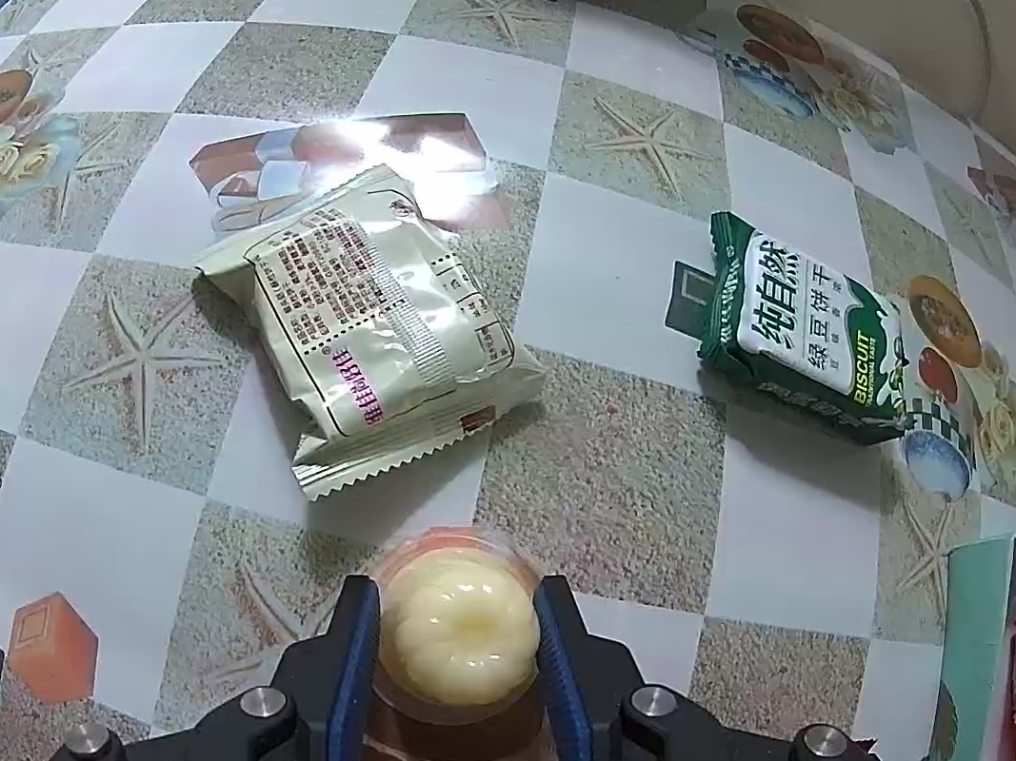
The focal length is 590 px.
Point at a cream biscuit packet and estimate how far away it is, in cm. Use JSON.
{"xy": [381, 333], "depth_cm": 13.3}
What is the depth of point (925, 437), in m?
0.162
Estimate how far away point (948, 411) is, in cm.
16.6
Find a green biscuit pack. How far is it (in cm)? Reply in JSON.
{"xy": [793, 328], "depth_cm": 13.7}
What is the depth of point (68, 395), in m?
0.141
